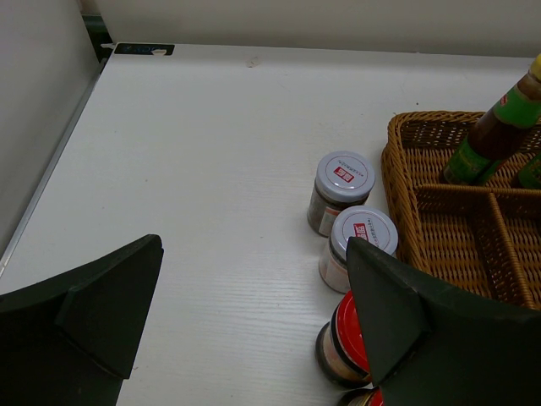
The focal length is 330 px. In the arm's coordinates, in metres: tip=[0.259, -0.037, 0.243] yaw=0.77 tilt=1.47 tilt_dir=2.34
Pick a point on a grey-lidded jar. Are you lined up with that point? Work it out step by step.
Grey-lidded jar: at (344, 182)
Spot straight below the gripper: (252, 347)
Error right in the picture: about 0.090 m
Error up in the picture: about 0.142 m
Picture right, in the arm's axes = (cos(yaw), sin(yaw)) = (cos(0.77), sin(0.77)) = (0.718, 0.696)
Picture up, in the arm's axes = (-sin(yaw), cos(yaw)) = (-0.696, 0.718)
Move = error right * picture right + error up * picture up = 0.090 * (0.718, 0.696) + 0.142 * (-0.696, 0.718) = (-0.034, 0.165) m
New position = tip + move = (0.259, -0.037) + (-0.034, 0.165) = (0.225, 0.128) m
Distance to move = sqrt((-0.034)^2 + 0.165^2) = 0.168 m
Lined up (within 0.02 m)? 0.168 >= 0.02, so no
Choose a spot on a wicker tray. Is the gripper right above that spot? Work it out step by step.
Wicker tray: at (472, 236)
Spot straight below the gripper: (252, 347)
Error right in the picture: about 0.267 m
Error up in the picture: about 0.127 m
Picture right, in the arm's axes = (cos(yaw), sin(yaw)) = (cos(0.77), sin(0.77)) = (0.718, 0.696)
Picture up, in the arm's axes = (-sin(yaw), cos(yaw)) = (-0.696, 0.718)
Move = error right * picture right + error up * picture up = 0.267 * (0.718, 0.696) + 0.127 * (-0.696, 0.718) = (0.103, 0.277) m
New position = tip + move = (0.259, -0.037) + (0.103, 0.277) = (0.362, 0.240) m
Distance to move = sqrt(0.103^2 + 0.277^2) = 0.296 m
Lined up (within 0.02 m)? 0.296 >= 0.02, so no
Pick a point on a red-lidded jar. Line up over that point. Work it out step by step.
Red-lidded jar: at (341, 354)
Spot straight below the gripper: (252, 347)
Error right in the picture: about 0.065 m
Error up in the picture: about -0.025 m
Picture right, in the arm's axes = (cos(yaw), sin(yaw)) = (cos(0.77), sin(0.77)) = (0.718, 0.696)
Picture up, in the arm's axes = (-sin(yaw), cos(yaw)) = (-0.696, 0.718)
Move = error right * picture right + error up * picture up = 0.065 * (0.718, 0.696) + (-0.025) * (-0.696, 0.718) = (0.064, 0.027) m
New position = tip + move = (0.259, -0.037) + (0.064, 0.027) = (0.323, -0.010) m
Distance to move = sqrt(0.064^2 + 0.027^2) = 0.069 m
Lined up before moving (within 0.02 m)? 0.069 >= 0.02, so no
